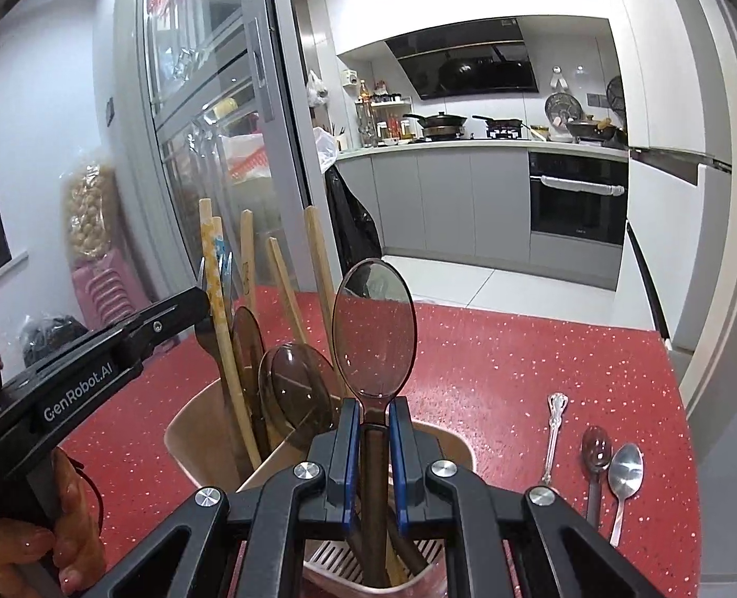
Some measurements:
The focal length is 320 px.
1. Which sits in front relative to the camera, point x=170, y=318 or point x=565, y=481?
Out of point x=170, y=318 and point x=565, y=481, closest to the camera is point x=170, y=318.
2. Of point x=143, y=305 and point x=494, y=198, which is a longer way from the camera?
Of point x=143, y=305 and point x=494, y=198, the one farther from the camera is point x=494, y=198.
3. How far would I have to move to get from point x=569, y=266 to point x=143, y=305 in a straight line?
The distance separating point x=569, y=266 and point x=143, y=305 is roughly 2.20 metres.
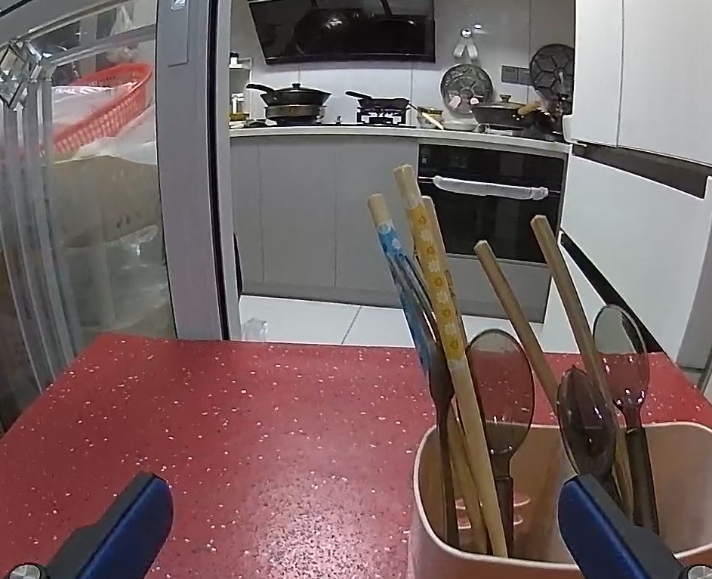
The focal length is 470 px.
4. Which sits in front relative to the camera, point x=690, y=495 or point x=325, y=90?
Out of point x=690, y=495 and point x=325, y=90, closest to the camera is point x=690, y=495.
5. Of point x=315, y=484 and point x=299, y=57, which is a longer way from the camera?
Of point x=315, y=484 and point x=299, y=57, the one farther from the camera is point x=299, y=57.
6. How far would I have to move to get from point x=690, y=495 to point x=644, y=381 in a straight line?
The distance separating point x=690, y=495 and point x=644, y=381 is roughly 0.07 metres.
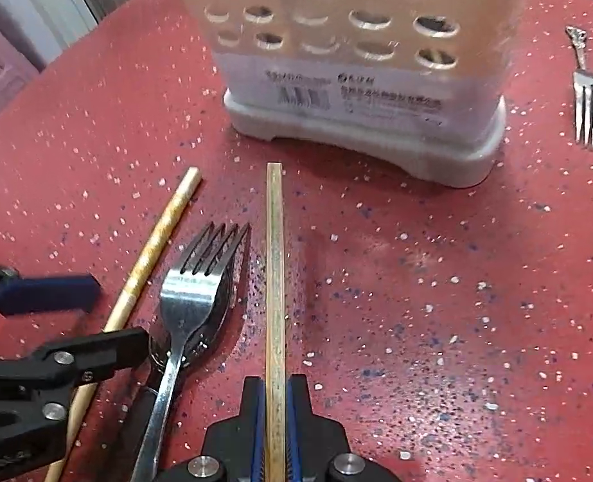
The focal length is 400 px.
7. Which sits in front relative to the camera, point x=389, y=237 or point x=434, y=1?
Out of point x=389, y=237 and point x=434, y=1, closest to the camera is point x=434, y=1.
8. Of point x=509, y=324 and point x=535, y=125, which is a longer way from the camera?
Of point x=509, y=324 and point x=535, y=125, the one farther from the camera is point x=535, y=125.
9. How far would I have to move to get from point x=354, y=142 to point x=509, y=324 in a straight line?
The distance separating point x=354, y=142 and point x=509, y=324 is roughly 0.11 metres.
